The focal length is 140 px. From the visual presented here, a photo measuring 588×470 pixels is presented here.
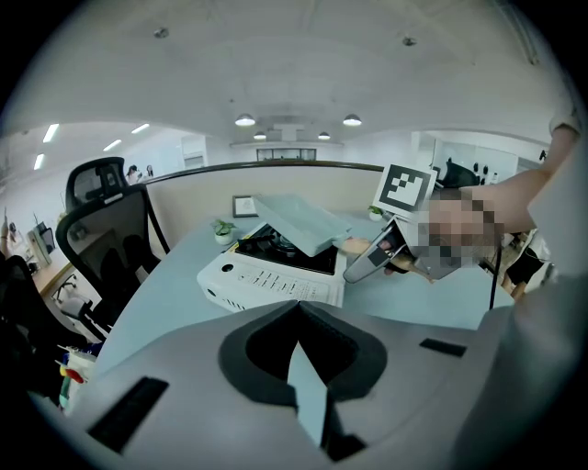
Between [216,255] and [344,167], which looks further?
[344,167]

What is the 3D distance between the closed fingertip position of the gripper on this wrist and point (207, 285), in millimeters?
205

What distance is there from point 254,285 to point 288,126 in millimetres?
6257

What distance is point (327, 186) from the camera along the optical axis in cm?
70.4

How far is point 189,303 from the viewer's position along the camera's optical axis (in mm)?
244

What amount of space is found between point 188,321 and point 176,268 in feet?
0.676

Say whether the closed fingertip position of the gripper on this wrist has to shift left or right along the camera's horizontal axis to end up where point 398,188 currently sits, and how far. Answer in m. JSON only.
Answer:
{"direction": "right", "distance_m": 0.124}

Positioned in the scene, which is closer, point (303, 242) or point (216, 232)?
point (303, 242)

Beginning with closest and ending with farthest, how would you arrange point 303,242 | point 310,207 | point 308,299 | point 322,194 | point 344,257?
point 308,299
point 303,242
point 344,257
point 310,207
point 322,194

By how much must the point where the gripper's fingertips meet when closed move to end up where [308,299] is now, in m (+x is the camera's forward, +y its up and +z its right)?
(0.079, -0.044, 0.009)

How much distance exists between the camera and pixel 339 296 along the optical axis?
0.633 ft

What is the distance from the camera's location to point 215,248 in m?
0.432

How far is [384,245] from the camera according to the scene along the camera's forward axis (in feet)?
0.576

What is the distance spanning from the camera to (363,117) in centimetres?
347.0

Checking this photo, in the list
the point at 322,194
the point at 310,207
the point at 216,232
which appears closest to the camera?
the point at 310,207

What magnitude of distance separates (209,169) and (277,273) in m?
0.667

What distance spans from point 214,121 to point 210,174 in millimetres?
4658

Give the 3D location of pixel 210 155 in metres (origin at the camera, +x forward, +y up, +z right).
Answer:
(4.078, 2.749, -3.028)

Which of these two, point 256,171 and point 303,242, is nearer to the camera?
point 303,242

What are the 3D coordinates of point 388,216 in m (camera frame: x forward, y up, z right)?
(0.182, 0.025, 0.135)

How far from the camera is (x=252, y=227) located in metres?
0.587

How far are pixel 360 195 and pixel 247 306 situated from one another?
780mm

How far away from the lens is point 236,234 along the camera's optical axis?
52.3 centimetres

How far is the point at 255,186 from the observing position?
0.663 meters

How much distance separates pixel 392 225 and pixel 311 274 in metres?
0.150

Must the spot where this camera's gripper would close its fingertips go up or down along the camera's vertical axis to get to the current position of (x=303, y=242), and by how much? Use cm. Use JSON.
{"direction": "up", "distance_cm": 3.6}

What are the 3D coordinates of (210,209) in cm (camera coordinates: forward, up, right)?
(68.4, 12.7, -46.9)
